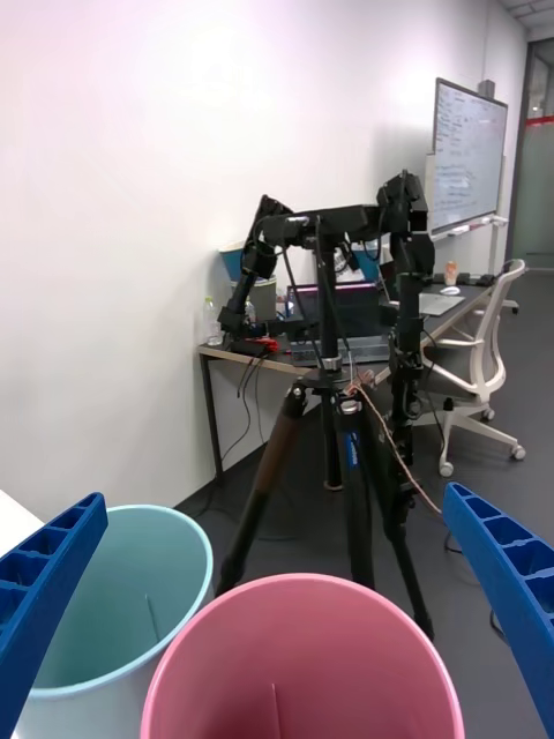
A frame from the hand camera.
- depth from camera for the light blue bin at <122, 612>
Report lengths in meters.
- I'd say 0.426 m.
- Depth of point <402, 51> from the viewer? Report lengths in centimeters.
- I'd estimate 285.7 cm.
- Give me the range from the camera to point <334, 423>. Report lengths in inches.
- 31.3 in.
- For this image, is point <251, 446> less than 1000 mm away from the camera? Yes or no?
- No.
